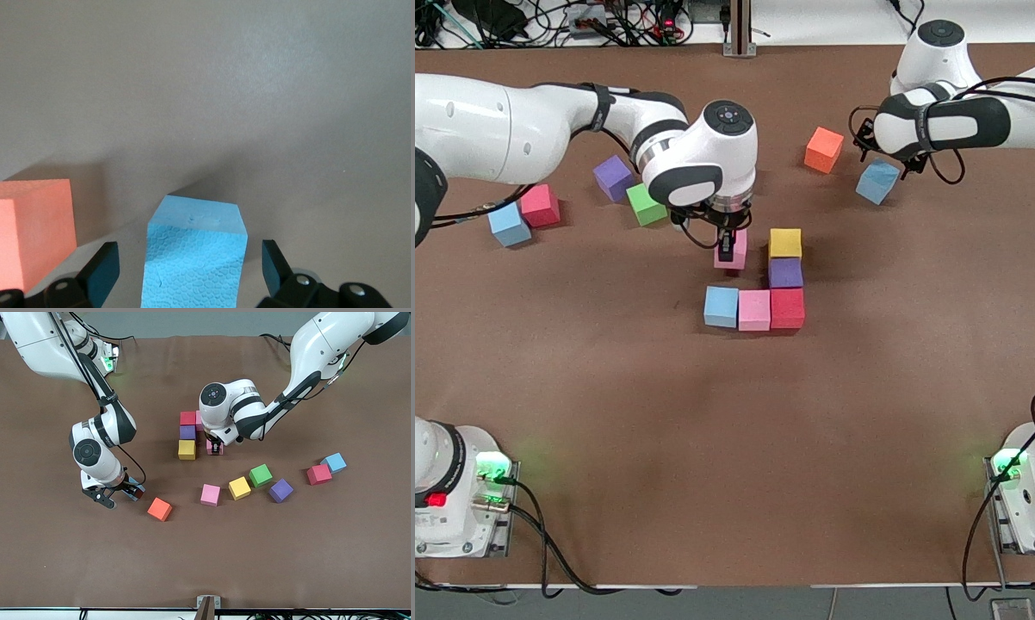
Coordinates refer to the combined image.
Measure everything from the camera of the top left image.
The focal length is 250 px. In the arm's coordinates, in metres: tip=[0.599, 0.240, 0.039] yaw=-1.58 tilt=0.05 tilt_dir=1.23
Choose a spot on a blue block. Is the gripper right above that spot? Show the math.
Blue block: pixel (194, 257)
Going straight down, the gripper lands at: (190, 245)
Error right in the image ≈ 0.005 m
Error up in the image ≈ 0.003 m
Image right, in the arm's axes = (cos(yaw), sin(yaw)) = (cos(-1.58), sin(-1.58)) = (-0.009, -1.000)
Image up, in the arm's axes = (-sin(yaw), cos(yaw)) = (1.000, -0.009)
Move = error right × image right + error up × image up = 0.005 × (-0.009, -1.000) + 0.003 × (1.000, -0.009) = (0.003, -0.005) m
Target = tip + move = (0.599, 0.240) + (0.003, -0.005) = (0.602, 0.235) m
Distance to move = √(0.003² + (-0.005)²) = 0.006 m
Lined up (within 0.02 m)? 0.006 < 0.02, so yes
